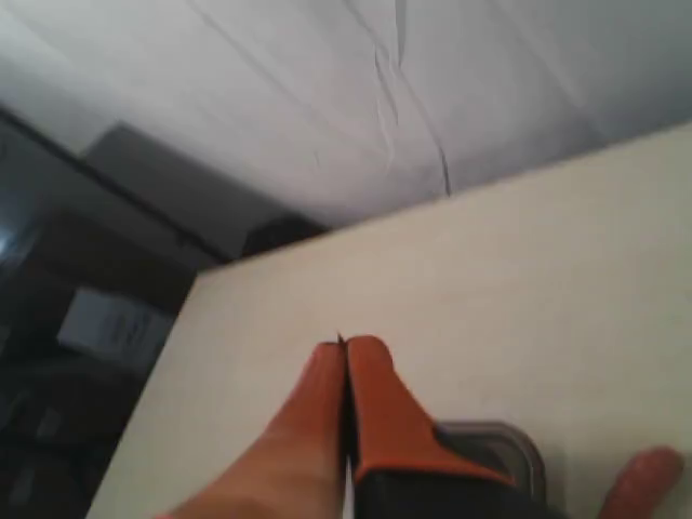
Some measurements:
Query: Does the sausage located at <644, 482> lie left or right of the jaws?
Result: right
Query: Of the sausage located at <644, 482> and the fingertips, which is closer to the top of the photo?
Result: the fingertips
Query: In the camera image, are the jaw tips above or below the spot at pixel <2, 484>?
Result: above
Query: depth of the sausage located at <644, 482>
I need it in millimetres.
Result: approximately 369 millimeters
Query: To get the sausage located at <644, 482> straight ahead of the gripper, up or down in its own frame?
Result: down
